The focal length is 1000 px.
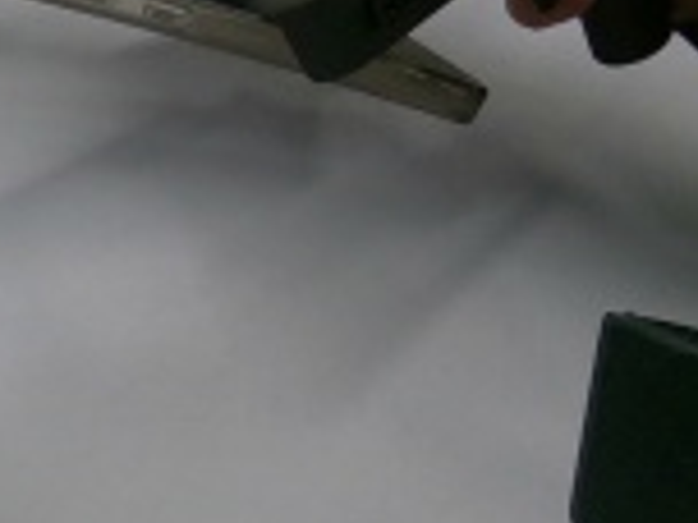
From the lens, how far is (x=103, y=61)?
1.011ft

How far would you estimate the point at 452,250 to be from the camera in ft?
1.063

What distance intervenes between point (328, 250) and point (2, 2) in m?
0.129

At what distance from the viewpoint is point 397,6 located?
9.76 inches

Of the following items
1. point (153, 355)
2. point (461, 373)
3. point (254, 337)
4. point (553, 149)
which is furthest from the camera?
point (553, 149)

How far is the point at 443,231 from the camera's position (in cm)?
32.8

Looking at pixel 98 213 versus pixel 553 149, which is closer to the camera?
pixel 98 213

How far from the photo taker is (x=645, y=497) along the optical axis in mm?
102

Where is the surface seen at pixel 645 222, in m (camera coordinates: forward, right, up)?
(0.384, 0.099, 0.012)

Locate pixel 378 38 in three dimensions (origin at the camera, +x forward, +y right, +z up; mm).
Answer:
(253, 5, 53)

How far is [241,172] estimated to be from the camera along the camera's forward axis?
0.303 metres

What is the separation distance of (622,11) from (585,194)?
0.069 metres

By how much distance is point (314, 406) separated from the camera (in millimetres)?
252

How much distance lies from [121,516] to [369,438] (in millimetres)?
73

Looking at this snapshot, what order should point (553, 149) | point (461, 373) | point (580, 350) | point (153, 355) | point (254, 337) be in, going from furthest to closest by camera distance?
point (553, 149) > point (580, 350) > point (461, 373) > point (254, 337) > point (153, 355)

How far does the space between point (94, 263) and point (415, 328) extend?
0.093 meters

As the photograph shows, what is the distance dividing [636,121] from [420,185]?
0.132m

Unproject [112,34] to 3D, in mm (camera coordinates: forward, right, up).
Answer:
(320, -76, 74)

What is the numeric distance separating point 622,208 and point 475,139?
0.058 meters

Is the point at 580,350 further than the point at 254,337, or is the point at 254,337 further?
the point at 580,350

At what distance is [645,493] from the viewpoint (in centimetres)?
10.2

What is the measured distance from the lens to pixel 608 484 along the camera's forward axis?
0.106 m

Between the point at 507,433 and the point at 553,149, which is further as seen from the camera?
the point at 553,149
